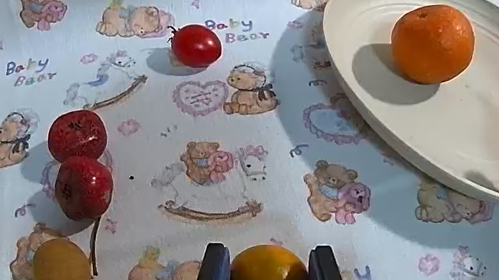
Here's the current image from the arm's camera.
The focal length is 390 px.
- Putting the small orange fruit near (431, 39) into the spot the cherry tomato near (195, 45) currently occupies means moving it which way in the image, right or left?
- Left
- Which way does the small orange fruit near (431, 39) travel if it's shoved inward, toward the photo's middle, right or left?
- Left
